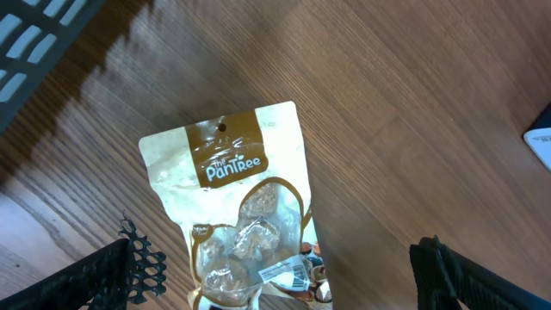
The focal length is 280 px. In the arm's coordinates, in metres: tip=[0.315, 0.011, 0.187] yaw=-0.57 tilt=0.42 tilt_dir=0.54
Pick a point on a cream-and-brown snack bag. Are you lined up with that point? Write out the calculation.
Cream-and-brown snack bag: pixel (226, 162)
Spot straight below the gripper: (238, 176)
Error right in the image ≈ -0.011 m
Error up in the image ≈ 0.013 m
Image right, in the arm's axes = (cos(yaw), sin(yaw)) = (cos(-0.57), sin(-0.57)) = (0.842, -0.540)
Image up, in the arm's axes = (-sin(yaw), cos(yaw)) = (0.540, 0.842)
Move = error right * image right + error up * image up = -0.011 * (0.842, -0.540) + 0.013 * (0.540, 0.842) = (-0.002, 0.017) m
Goal = tip + move = (0.315, 0.011) + (-0.002, 0.017) = (0.313, 0.028) m
Length of the move = sqrt((-0.002)^2 + 0.017^2) = 0.017 m
Lined up (within 0.02 m)? 0.017 < 0.02, so yes
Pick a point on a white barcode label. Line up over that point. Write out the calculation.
White barcode label: pixel (286, 274)
Spot straight below the gripper: (238, 176)
Error right in the image ≈ 0.044 m
Error up in the image ≈ -0.095 m
Image right, in the arm's axes = (cos(yaw), sin(yaw)) = (cos(-0.57), sin(-0.57)) = (0.842, -0.540)
Image up, in the arm's axes = (-sin(yaw), cos(yaw)) = (0.540, 0.842)
Move = error right * image right + error up * image up = 0.044 * (0.842, -0.540) + (-0.095) * (0.540, 0.842) = (-0.014, -0.104) m
Goal = tip + move = (0.315, 0.011) + (-0.014, -0.104) = (0.301, -0.093) m
Length of the move = sqrt((-0.014)^2 + (-0.104)^2) = 0.105 m
Already lined up (within 0.02 m)? 0.105 >= 0.02, so no
